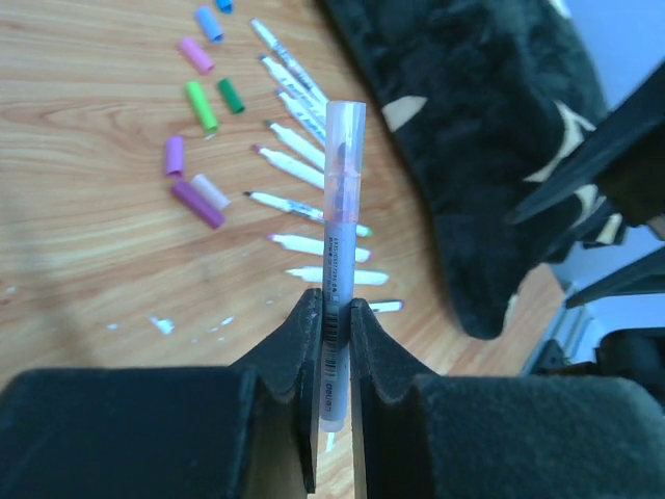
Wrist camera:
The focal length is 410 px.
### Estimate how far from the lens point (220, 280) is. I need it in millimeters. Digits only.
284

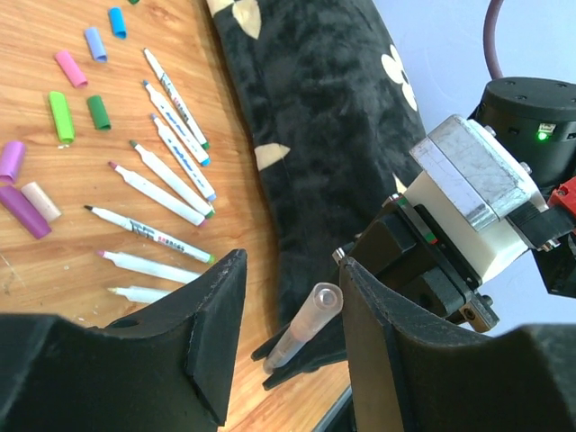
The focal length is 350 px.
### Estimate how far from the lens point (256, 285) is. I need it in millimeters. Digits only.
425

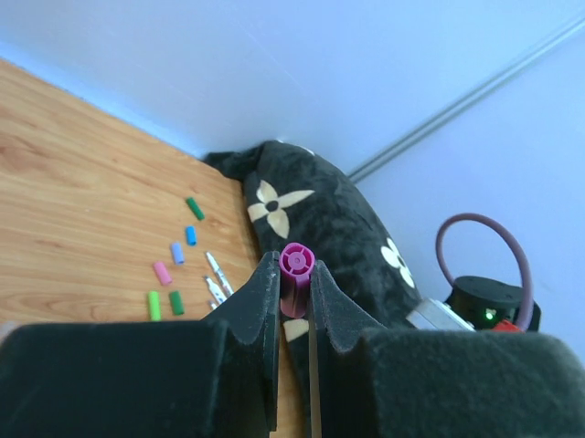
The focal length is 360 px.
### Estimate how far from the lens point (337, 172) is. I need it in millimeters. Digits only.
755

